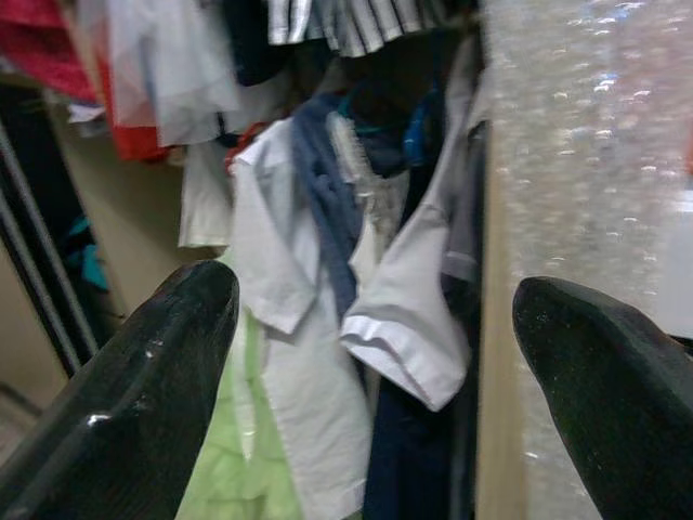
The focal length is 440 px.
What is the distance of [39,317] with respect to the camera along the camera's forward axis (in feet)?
2.829

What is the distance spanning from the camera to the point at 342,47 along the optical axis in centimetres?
43.9

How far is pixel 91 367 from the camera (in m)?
0.063

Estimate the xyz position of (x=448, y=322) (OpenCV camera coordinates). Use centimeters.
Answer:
(9.4, 6.1, 43.1)

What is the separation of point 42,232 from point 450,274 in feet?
2.472

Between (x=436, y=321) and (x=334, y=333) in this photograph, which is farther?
(x=334, y=333)

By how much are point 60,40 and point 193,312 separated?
2.117 ft

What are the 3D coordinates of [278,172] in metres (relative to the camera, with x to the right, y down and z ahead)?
(-0.085, -0.100, 0.513)

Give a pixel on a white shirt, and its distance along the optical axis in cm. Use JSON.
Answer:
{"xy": [291, 324], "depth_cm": 52.8}

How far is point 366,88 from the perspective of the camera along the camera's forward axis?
1.799 feet

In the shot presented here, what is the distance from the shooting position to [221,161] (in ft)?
2.053

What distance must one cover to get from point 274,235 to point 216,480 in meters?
0.451

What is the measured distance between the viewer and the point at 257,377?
591 millimetres

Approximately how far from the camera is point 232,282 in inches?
3.92

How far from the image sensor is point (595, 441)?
7.4cm

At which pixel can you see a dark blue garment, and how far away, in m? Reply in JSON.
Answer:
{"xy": [326, 184], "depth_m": 0.505}

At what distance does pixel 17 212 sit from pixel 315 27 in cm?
67.1

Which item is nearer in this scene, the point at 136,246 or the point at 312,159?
the point at 312,159

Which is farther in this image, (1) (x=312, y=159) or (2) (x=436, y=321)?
(1) (x=312, y=159)
